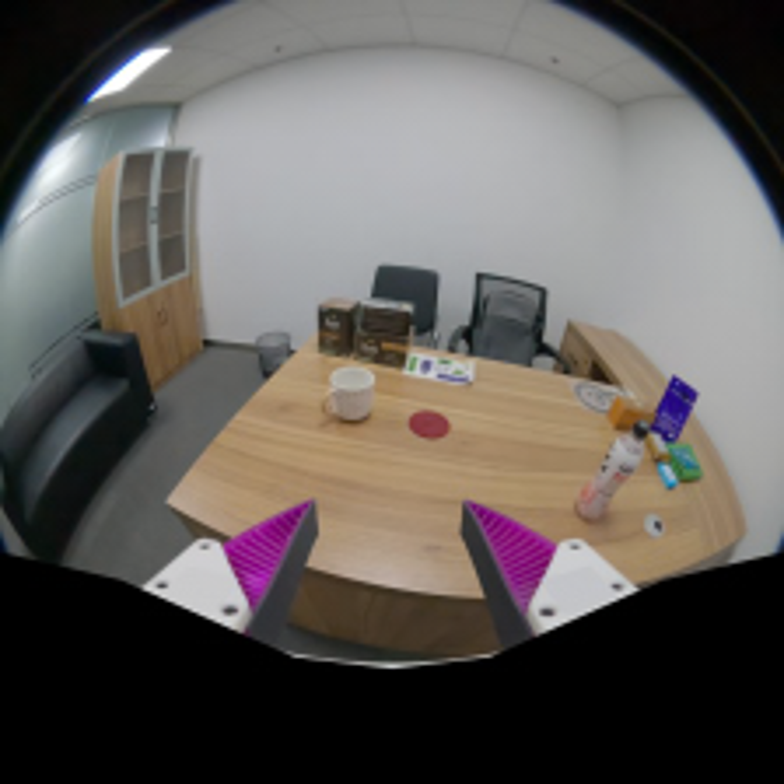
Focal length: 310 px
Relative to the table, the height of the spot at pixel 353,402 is 0.060 meters.
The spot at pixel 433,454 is 0.000 meters above the table.
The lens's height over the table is 0.416 meters.
